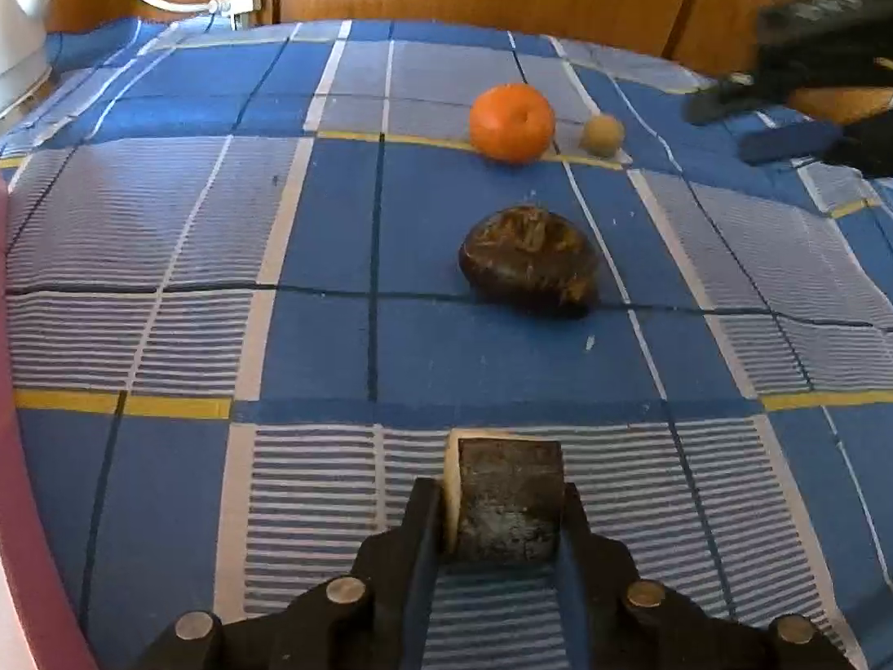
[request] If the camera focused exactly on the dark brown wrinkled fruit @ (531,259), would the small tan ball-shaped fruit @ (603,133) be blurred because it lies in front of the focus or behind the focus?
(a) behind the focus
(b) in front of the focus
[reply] a
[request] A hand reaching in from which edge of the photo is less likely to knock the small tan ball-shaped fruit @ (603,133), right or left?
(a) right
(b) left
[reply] b
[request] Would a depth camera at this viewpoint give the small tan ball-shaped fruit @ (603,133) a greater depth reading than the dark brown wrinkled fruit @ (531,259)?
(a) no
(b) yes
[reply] b
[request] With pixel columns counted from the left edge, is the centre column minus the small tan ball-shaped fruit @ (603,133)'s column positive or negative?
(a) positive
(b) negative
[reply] b
